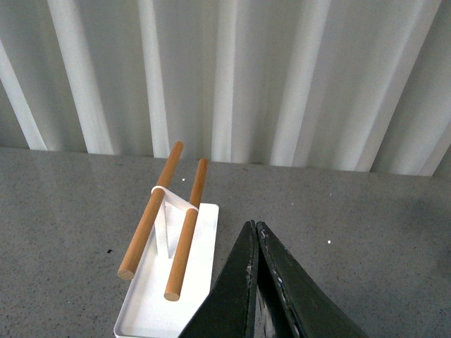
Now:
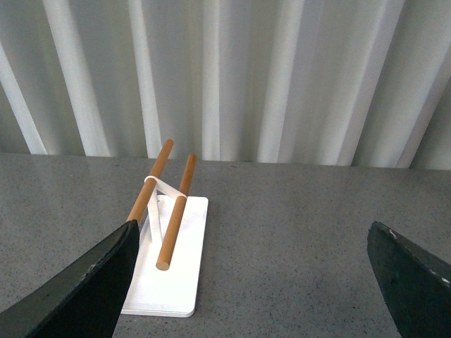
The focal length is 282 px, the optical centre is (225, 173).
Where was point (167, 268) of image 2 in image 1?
[177, 299]
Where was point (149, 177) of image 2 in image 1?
[157, 187]
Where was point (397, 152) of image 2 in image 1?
[422, 159]
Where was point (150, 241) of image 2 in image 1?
[155, 254]
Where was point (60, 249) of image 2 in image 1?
[57, 260]
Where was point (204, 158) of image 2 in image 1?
[213, 159]
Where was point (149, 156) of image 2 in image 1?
[155, 155]
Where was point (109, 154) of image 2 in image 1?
[113, 152]
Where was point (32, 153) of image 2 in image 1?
[31, 148]
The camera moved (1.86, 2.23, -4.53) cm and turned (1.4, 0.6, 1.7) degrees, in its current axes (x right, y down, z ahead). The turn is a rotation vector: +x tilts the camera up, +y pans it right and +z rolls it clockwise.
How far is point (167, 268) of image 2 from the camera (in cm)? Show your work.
In image 1: (177, 299)
Lens distortion: small
Without the rotation = (177, 299) rotated by (-1.4, -0.6, -1.7) degrees = (177, 309)
Parallax in y = 309 - 268 = 41 px
Pixels from centre = 309 - 173 = 136 px
Depth = (focal length × move down - pixels from centre × move ahead) / parallax = (282 × 2.23 - 136 × (-4.53)) / 41 = (628.86 - (-616.08)) / 41 = 1244.94 / 41 = 30.4 cm
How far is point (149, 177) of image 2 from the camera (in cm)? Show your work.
In image 1: (157, 187)
Lens distortion: small
Without the rotation = (157, 187) rotated by (-1.4, -0.6, -1.7) degrees = (154, 196)
Parallax in y = 196 - 177 = 19 px
Pixels from centre = 196 - 173 = 23 px
Depth = (focal length × move down - pixels from centre × move ahead) / parallax = (282 × 2.23 - 23 × (-4.53)) / 19 = (628.86 - (-104.19)) / 19 = 733.05 / 19 = 38.6 cm
